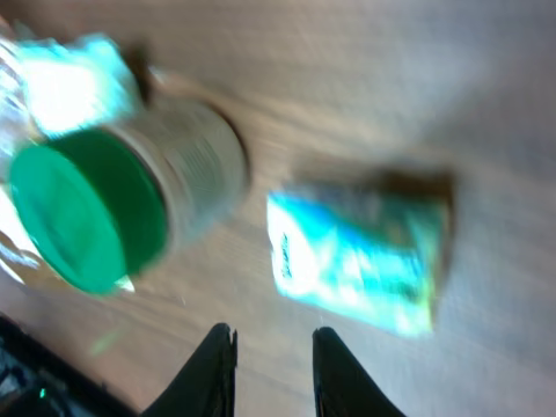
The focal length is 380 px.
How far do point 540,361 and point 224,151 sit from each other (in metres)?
0.169

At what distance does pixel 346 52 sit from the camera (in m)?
0.148

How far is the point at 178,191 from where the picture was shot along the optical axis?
150 mm

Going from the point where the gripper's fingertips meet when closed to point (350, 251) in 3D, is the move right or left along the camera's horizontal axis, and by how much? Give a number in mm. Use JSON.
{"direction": "right", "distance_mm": 26}

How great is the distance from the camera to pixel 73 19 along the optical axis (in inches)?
8.42

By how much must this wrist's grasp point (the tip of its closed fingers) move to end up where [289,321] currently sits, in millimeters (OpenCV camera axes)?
(6, 34, 134)

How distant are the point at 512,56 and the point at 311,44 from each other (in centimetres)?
7.4

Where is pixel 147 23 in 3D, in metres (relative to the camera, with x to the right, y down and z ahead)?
(-0.066, -0.094, 0.190)

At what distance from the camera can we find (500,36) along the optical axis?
0.122m

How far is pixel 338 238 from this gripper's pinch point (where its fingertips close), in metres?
0.060

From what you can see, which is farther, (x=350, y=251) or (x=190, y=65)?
(x=190, y=65)

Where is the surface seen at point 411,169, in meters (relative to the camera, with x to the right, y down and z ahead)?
(0.056, -0.016, 0.155)

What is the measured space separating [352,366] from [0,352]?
1.802 feet

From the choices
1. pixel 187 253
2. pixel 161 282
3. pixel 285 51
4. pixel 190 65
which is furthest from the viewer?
pixel 161 282

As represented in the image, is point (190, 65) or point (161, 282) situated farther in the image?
point (161, 282)

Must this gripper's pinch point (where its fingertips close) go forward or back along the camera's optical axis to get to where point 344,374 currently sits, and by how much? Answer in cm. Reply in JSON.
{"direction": "back", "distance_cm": 2.6}

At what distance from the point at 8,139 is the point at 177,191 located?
0.516ft

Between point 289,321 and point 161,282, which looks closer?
point 289,321

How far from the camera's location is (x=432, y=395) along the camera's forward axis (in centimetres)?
19.8

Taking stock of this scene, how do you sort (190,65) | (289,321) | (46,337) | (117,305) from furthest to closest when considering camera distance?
(46,337)
(117,305)
(289,321)
(190,65)

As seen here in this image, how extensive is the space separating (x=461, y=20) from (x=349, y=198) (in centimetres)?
7.9

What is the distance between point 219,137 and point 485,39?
11.3 centimetres

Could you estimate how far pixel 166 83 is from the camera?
200 mm

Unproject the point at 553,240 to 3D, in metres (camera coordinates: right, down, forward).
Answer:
(0.104, 0.012, 0.139)

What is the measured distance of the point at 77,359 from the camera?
427 mm

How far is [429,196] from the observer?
15.6 cm

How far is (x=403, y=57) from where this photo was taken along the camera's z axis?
0.139 meters
